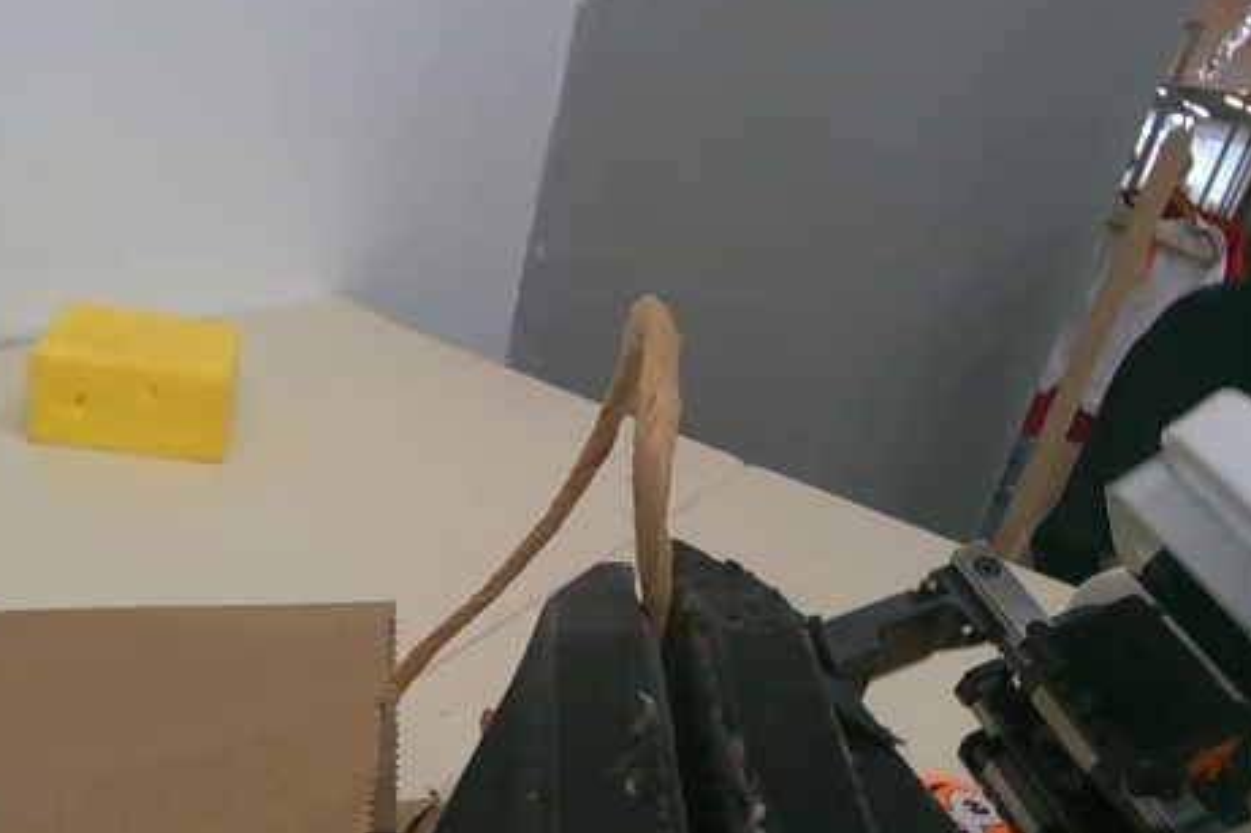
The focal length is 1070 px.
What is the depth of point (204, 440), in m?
0.550
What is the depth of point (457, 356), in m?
0.806
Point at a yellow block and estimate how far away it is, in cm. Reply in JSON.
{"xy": [120, 378], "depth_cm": 52.7}
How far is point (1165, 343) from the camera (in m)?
0.914
